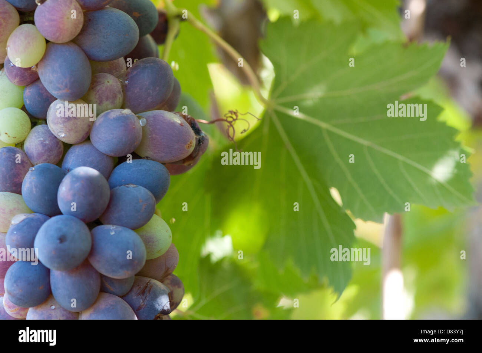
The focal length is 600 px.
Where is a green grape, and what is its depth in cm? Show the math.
Location: (155, 237)
Opposite edges: (155, 214), (155, 257)
Size in pixels = 257 - 214 = 43 px
Physical size ≈ 1.4 cm
Depth = focal length · physical size / size in pixels = 600 · 1.4 / 43 = 19.5 cm
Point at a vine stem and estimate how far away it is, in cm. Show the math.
Location: (232, 55)
Opposite edges: (189, 11), (270, 105)
Size in pixels = √((270 - 189)² + (105 - 11)²) = 124 px
Physical size ≈ 5.9 cm
Depth = focal length · physical size / size in pixels = 600 · 5.9 / 124 = 28.5 cm
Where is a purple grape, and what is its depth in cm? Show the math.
Location: (107, 34)
Opposite edges: (73, 41), (138, 29)
Size in pixels = √((138 - 73)² + (41 - 29)²) = 66 px
Physical size ≈ 2.2 cm
Depth = focal length · physical size / size in pixels = 600 · 2.2 / 66 = 20.0 cm
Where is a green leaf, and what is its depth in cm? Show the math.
Location: (364, 120)
Opposite edges: (271, 25), (452, 208)
Size in pixels = √((452 - 271)² + (208 - 25)²) = 257 px
Physical size ≈ 12.5 cm
Depth = focal length · physical size / size in pixels = 600 · 12.5 / 257 = 29.2 cm
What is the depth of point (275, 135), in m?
0.30
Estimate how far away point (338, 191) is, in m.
0.29
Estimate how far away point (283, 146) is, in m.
0.30
